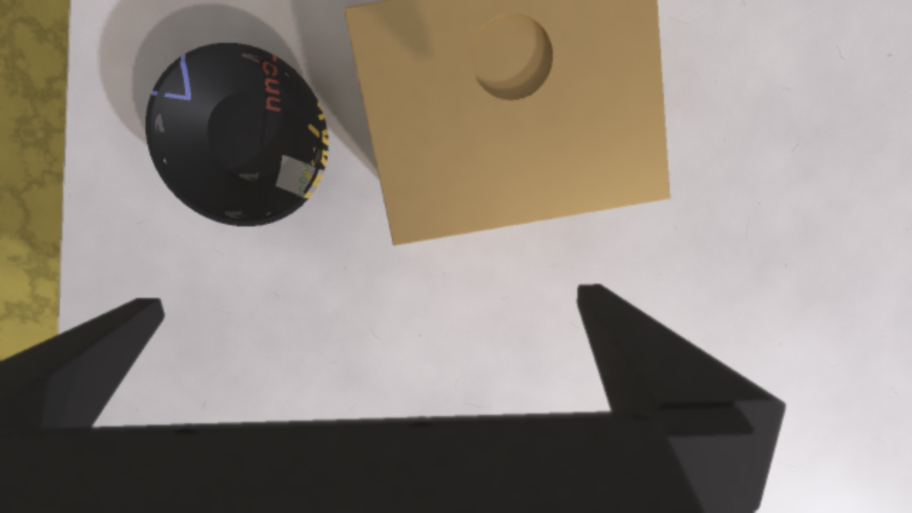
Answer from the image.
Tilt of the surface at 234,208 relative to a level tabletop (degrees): 45
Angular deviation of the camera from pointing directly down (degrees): 16
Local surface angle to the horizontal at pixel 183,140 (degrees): 42
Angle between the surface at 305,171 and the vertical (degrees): 46
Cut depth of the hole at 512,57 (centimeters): 0.5
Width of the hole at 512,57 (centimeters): 2.9
